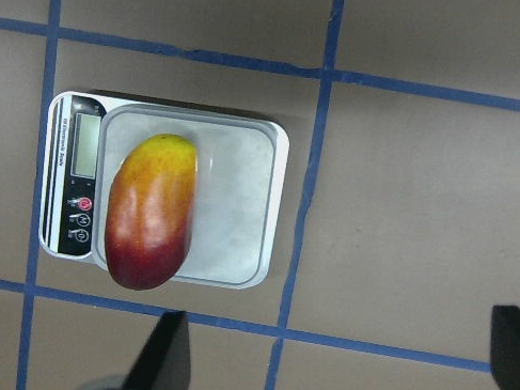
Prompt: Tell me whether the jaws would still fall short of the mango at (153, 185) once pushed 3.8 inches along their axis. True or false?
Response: true

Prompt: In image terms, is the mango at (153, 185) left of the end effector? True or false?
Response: true

